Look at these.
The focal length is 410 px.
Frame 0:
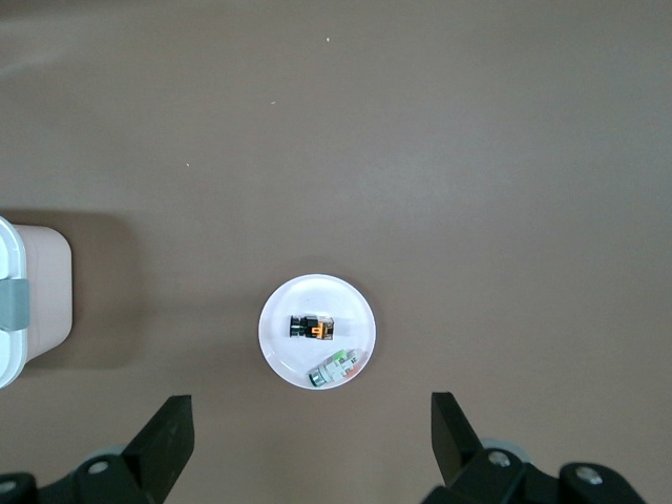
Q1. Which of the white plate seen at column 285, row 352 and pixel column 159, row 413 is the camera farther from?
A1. the white plate seen at column 285, row 352

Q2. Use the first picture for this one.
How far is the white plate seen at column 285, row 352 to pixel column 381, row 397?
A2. 17.4 cm

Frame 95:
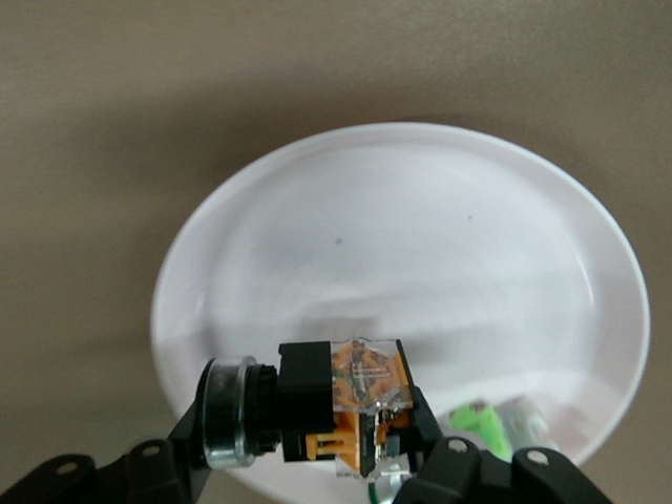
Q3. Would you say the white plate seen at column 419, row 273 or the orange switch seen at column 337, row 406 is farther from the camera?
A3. the white plate

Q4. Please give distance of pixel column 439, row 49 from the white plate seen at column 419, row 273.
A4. 7.9 cm

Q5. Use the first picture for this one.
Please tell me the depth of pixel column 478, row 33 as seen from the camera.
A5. 62.3 cm

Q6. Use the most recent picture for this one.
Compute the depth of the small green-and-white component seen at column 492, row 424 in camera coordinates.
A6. 17.3 cm

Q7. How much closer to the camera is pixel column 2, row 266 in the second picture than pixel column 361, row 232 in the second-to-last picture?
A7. 47.1 cm

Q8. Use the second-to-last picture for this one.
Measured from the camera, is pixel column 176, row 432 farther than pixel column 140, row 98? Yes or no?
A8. no

